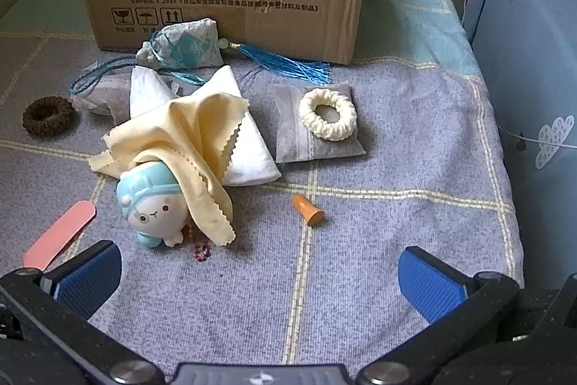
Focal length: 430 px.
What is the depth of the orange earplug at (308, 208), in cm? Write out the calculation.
Physical size ≈ 2.5 cm
Edge pixels: (298, 194), (319, 224)
Size in the image = √((319 - 298)² + (224 - 194)²) = 37 px
Depth = focal length × physical size / size in the image = 430 × 2.5 / 37 = 29.1 cm
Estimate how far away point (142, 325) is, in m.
0.237
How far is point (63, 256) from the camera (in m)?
0.265
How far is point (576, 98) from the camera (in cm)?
59.4
